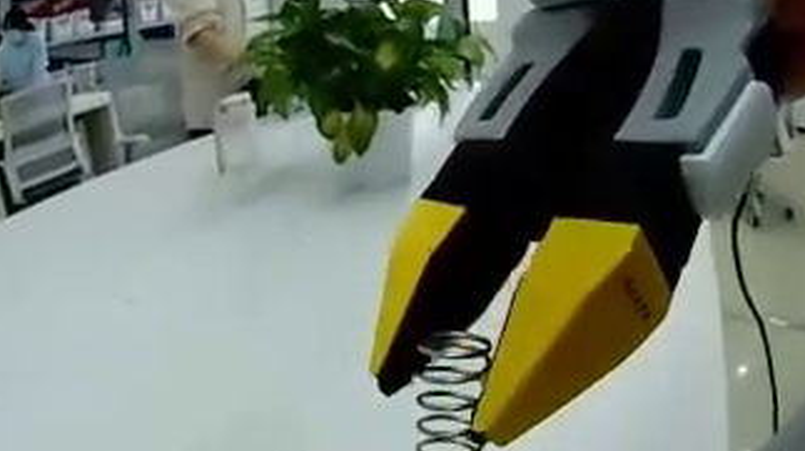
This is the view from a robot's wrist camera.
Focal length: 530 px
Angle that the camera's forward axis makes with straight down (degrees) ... 67 deg
